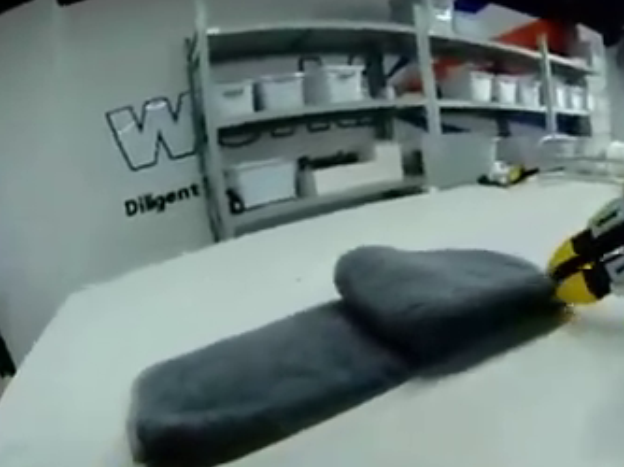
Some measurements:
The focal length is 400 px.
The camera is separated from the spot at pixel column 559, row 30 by 4.02m.
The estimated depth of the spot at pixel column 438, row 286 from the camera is 0.30m.
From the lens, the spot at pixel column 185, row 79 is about 2.59m away.
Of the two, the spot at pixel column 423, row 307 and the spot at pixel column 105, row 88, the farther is the spot at pixel column 105, row 88.
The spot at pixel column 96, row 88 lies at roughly 2.31m from the camera.
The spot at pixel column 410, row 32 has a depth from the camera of 2.55m.
